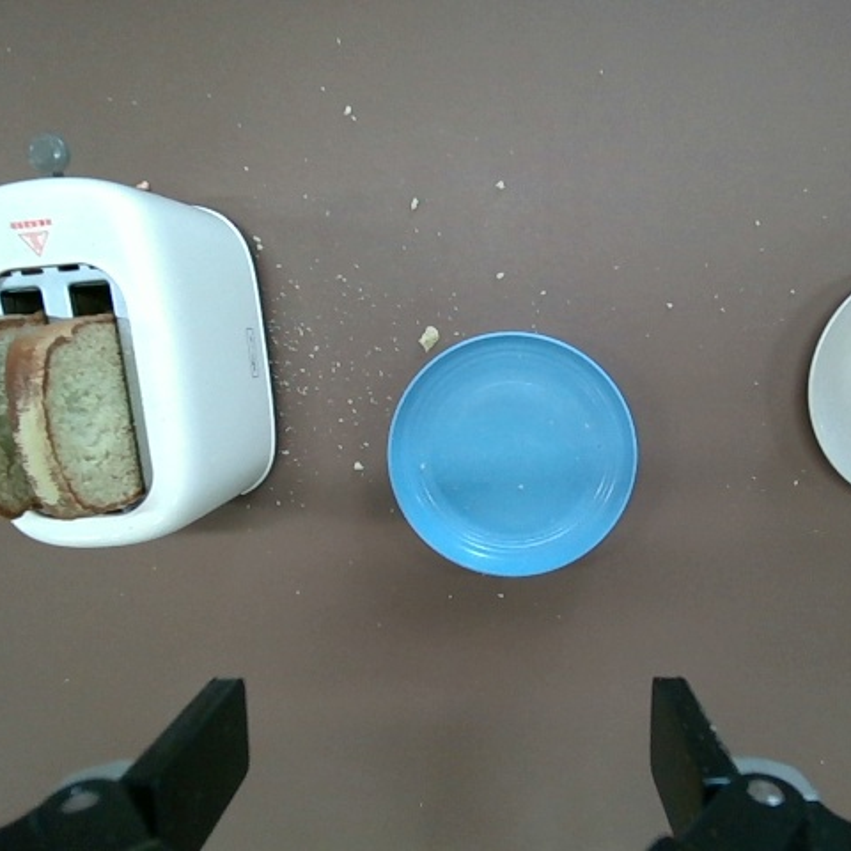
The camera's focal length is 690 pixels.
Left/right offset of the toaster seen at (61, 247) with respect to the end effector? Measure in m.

0.240 metres to the left, more or less.

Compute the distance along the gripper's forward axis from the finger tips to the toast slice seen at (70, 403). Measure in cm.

19.9 centimetres forward.

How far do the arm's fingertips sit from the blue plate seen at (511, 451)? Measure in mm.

Around 404 millimetres to the blue plate seen at (511, 451).

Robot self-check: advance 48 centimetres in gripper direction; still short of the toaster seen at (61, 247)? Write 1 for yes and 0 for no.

0

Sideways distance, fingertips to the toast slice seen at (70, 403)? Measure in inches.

I'd say 8.4 inches to the left.

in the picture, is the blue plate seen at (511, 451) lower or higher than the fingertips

In the picture, the blue plate seen at (511, 451) appears higher than the fingertips.

